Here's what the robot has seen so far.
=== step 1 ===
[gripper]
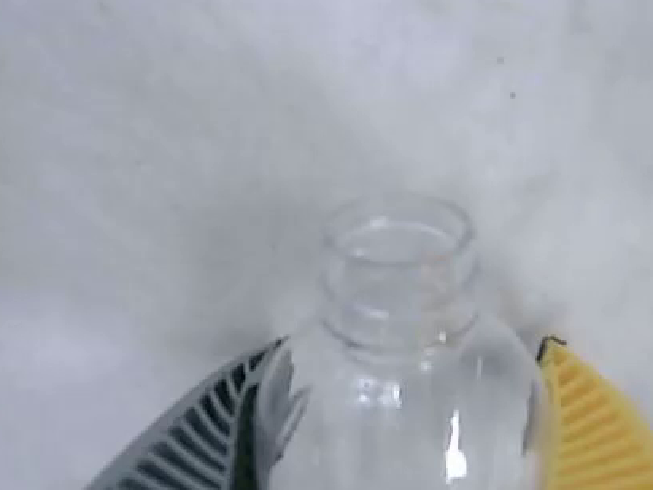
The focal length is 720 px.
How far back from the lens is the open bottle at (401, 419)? Around 102 millimetres
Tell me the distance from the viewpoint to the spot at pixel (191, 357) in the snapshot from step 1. Around 136 millimetres
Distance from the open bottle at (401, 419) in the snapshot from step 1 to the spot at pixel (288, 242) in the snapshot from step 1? Around 38 millimetres
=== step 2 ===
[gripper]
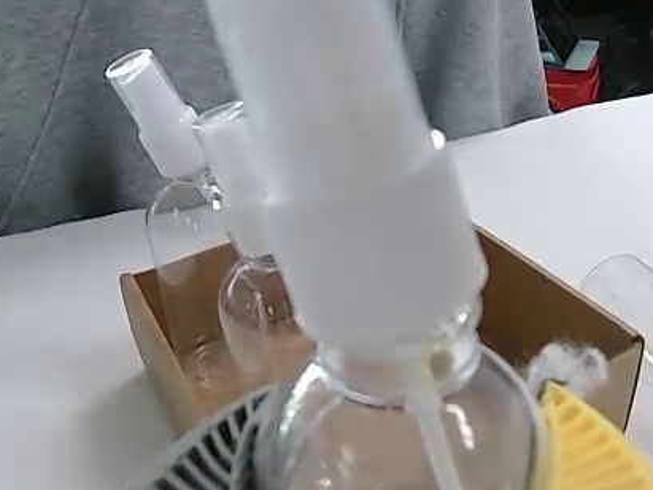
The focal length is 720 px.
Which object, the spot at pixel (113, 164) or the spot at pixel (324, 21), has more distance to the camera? The spot at pixel (113, 164)
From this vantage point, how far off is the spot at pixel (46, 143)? Around 518 millimetres
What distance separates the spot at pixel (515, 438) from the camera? Around 95 millimetres
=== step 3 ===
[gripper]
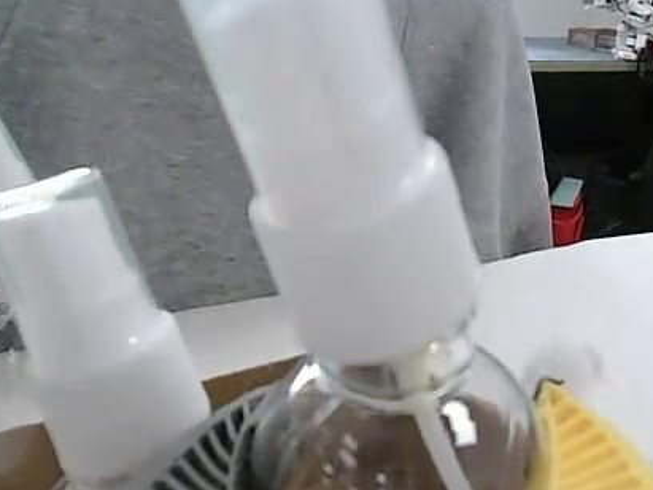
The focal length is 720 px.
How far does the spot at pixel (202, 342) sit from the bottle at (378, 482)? Around 354 millimetres
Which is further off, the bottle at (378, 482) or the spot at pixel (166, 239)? The spot at pixel (166, 239)
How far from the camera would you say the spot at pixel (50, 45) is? Around 389 millimetres
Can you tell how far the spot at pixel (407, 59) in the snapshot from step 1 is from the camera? Around 110 millimetres
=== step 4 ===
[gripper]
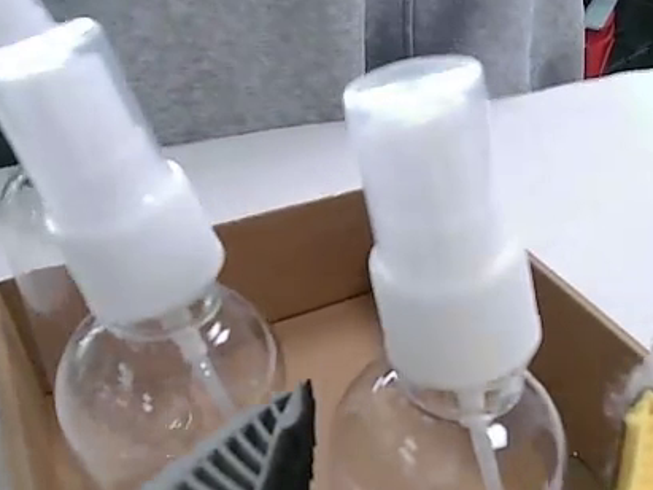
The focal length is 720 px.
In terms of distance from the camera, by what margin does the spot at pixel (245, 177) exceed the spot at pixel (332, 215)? Around 149 millimetres
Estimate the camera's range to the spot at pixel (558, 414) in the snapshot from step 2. Around 108 millimetres
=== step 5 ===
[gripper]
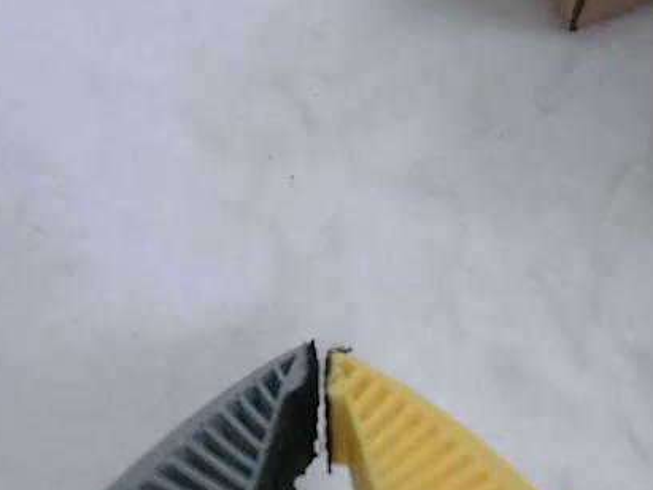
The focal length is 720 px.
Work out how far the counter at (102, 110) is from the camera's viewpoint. Around 171 millimetres
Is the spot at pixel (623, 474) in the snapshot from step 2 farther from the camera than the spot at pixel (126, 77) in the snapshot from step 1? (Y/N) N
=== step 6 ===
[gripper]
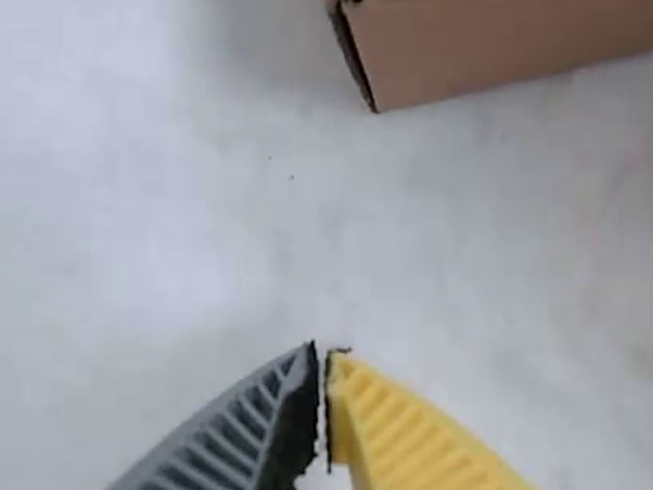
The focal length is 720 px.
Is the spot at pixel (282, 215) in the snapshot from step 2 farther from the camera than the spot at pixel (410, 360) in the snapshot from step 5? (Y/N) N
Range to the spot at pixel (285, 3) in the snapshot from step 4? Around 434 millimetres
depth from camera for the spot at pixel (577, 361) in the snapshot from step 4 Around 231 millimetres
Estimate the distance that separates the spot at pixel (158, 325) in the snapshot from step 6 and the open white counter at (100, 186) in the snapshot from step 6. Around 35 millimetres
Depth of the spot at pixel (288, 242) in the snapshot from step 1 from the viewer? Around 125 millimetres
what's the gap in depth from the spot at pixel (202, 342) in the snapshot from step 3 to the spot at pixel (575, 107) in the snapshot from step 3 Around 1586 millimetres
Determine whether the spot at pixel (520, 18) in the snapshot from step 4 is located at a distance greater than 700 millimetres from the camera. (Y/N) N
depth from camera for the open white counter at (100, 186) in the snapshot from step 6 Around 168 millimetres
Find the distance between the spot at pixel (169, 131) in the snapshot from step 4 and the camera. Around 449 millimetres
